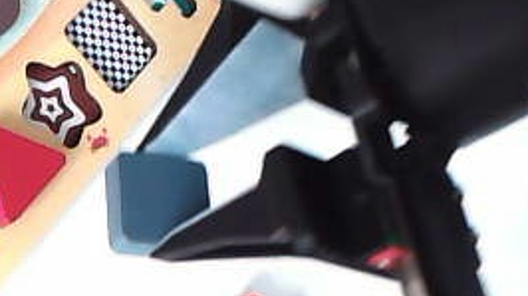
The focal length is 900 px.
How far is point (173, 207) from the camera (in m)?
0.238
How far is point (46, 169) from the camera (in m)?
0.338
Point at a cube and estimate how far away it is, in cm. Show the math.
Position in the image: (159, 197)
Endpoints: (157, 153), (157, 247)
Apparent span = 247 − 153 = 94 px
Real span ≈ 2.6 cm
Depth = focal length × real span ÷ apparent span = 900 × 2.6 ÷ 94 = 24.9 cm
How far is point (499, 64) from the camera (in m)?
0.176
